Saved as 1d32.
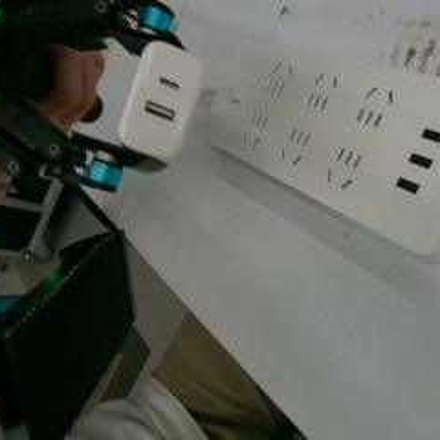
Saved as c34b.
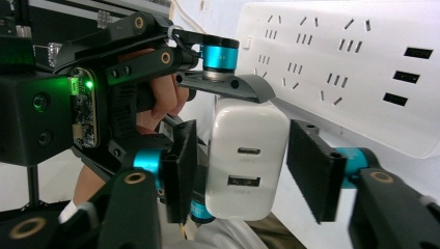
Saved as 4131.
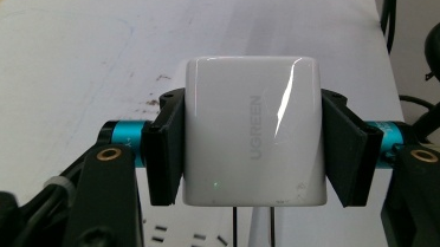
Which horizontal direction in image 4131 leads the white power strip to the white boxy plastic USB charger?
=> Right.
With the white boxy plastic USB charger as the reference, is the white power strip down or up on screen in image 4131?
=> Down.
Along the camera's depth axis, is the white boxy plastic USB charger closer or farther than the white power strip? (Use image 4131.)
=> Closer.
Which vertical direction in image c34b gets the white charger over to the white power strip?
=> Up.
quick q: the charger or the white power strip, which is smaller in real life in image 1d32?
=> The charger.
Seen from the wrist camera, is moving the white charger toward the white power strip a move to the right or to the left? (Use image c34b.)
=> Right.
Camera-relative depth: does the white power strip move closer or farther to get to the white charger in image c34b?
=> Closer.
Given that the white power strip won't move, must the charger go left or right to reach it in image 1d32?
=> Right.
